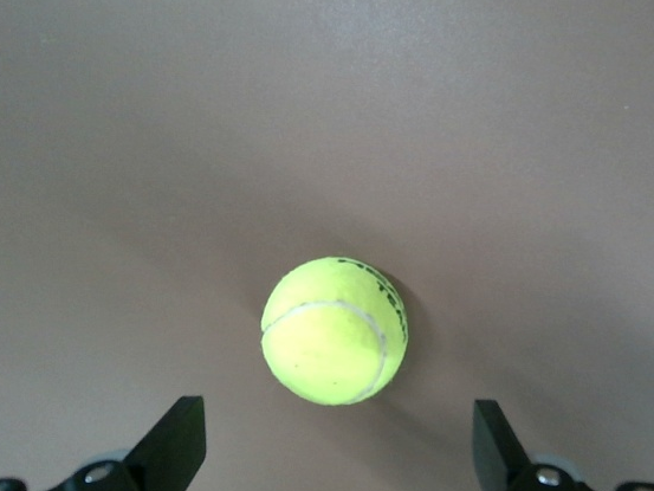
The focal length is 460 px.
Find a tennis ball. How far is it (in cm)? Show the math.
Pixel: (335, 318)
Edges: (334, 257), (334, 405)
Size in the image = 405 - 257 = 148 px
True size: about 6.1 cm
Depth = focal length * true size / size in the image = 460 * 6.1 / 148 = 19.0 cm
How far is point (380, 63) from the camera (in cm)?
21.0
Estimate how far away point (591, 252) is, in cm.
20.6
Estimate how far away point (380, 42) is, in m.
0.208
